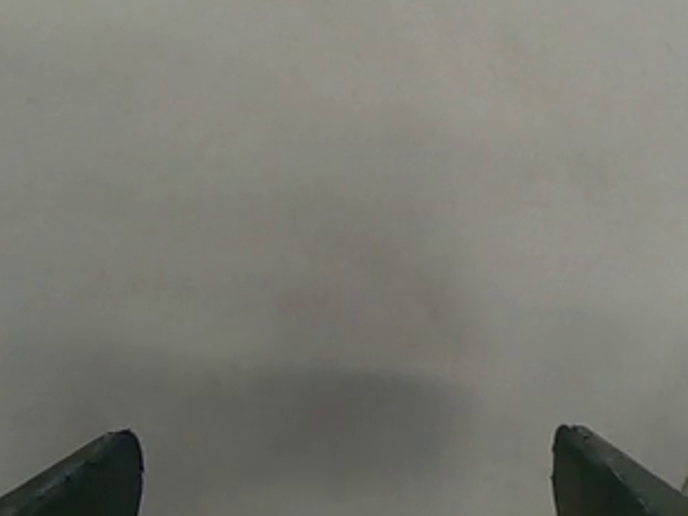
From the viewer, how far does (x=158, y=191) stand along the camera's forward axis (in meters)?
0.160

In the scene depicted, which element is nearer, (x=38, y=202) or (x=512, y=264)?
(x=38, y=202)

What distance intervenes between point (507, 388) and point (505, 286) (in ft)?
0.072

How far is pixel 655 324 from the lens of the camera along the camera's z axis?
0.187m

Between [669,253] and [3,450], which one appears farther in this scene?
[669,253]

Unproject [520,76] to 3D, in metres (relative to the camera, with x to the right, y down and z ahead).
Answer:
(0.036, -0.036, 0.173)

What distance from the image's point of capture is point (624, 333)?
186mm

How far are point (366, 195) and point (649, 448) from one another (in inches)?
3.48

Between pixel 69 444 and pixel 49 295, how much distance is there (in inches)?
1.11

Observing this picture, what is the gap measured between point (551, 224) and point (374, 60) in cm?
5.0

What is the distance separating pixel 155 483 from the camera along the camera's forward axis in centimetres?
16.7

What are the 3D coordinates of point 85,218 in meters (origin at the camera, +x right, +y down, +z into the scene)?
(-0.046, -0.007, 0.158)

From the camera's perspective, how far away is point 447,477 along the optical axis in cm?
18.1

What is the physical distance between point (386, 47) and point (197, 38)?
3.5 centimetres

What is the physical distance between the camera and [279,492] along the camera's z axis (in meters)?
0.173

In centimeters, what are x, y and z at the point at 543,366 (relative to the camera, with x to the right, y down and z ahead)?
(4.3, 2.3, 18.2)

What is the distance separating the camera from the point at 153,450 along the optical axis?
166 millimetres

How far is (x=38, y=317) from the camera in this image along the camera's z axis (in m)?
0.158

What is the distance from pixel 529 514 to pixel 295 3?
4.63 inches

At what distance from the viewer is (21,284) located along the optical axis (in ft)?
0.516
